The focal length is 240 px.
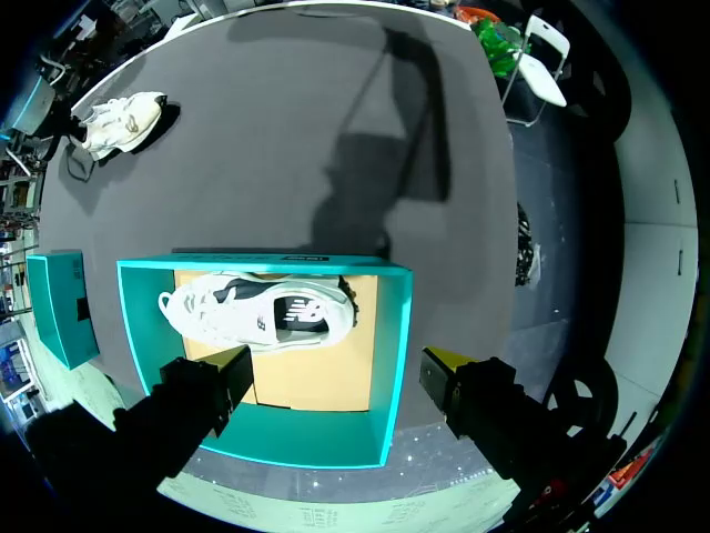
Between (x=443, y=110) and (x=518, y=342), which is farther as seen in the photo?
(x=518, y=342)

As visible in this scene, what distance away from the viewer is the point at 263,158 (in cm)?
33.4

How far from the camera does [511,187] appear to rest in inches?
14.04

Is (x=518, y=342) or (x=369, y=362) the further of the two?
(x=518, y=342)

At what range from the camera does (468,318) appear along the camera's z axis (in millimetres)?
378

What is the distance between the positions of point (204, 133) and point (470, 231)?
1.663ft

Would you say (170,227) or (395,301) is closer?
(395,301)

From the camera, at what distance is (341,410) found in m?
0.376

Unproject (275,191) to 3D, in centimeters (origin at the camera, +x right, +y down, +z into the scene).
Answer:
(-10.9, -11.3, 34.1)

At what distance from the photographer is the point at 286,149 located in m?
0.334

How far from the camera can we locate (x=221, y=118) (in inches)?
12.60

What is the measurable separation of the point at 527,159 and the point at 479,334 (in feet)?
4.719

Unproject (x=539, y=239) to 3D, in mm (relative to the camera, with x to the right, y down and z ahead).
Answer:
(1266, -165, 1140)

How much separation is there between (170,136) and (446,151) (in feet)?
1.729

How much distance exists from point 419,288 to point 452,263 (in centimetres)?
7.0

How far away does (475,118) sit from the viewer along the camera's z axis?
0.339m

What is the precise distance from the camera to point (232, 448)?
25.4cm

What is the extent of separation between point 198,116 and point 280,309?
15.58 inches

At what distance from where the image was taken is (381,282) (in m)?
0.339

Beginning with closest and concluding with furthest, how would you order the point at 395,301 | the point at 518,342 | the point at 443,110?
the point at 395,301 → the point at 443,110 → the point at 518,342

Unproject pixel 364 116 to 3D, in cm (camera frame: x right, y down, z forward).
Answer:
(3.1, -24.6, 33.3)

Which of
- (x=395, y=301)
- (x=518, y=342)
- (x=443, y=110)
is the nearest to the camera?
(x=395, y=301)

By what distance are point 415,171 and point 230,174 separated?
0.303m
